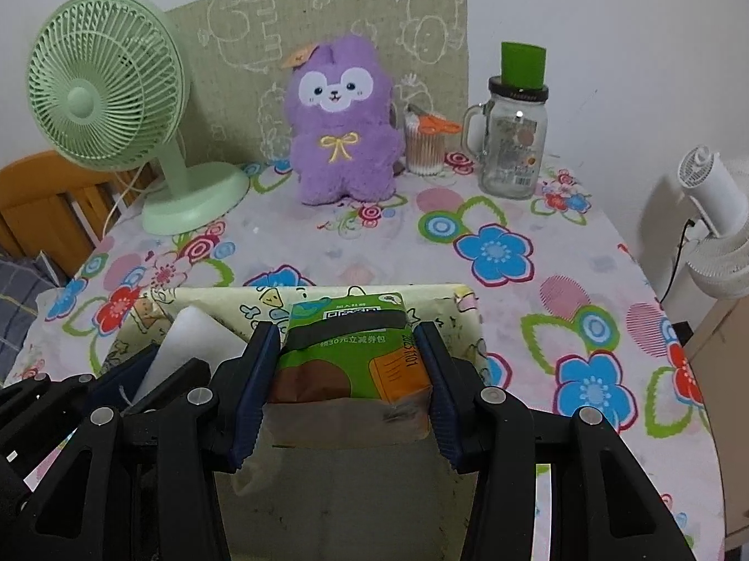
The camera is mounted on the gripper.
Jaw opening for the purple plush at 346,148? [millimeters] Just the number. 120
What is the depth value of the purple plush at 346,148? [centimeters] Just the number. 37.6
